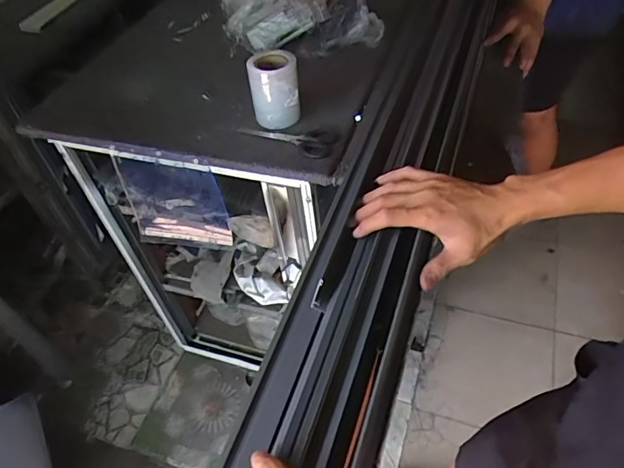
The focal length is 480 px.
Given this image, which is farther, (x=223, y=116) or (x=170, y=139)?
(x=223, y=116)

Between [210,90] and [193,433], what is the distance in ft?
3.636

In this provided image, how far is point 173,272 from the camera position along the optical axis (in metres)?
1.294

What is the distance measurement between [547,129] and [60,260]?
5.394 ft

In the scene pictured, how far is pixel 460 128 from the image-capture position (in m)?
0.729

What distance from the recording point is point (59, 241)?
156.4cm

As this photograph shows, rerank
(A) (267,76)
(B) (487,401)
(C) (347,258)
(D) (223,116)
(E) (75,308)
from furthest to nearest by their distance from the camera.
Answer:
(E) (75,308) > (B) (487,401) > (D) (223,116) > (A) (267,76) > (C) (347,258)

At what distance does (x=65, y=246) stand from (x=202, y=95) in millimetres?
999

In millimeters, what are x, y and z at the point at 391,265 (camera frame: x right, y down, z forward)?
(84, 33, 506)

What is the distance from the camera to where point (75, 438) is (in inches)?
59.49

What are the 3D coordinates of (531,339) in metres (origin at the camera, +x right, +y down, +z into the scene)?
(0.746, 0.359, 1.621)

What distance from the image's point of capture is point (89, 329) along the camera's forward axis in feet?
5.504

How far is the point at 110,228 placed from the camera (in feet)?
3.576

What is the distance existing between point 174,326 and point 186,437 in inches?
14.30

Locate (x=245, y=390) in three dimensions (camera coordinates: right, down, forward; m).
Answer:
(-0.226, 0.528, 1.613)

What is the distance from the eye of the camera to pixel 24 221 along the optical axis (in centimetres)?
147.7

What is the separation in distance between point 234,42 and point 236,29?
25 millimetres

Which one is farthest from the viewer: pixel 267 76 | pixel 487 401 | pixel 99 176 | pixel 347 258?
pixel 487 401

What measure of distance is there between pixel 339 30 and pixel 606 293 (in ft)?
4.422

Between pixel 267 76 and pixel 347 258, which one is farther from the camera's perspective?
pixel 267 76

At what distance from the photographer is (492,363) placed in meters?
1.576

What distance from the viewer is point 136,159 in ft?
2.706

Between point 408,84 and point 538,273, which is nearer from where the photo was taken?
point 408,84
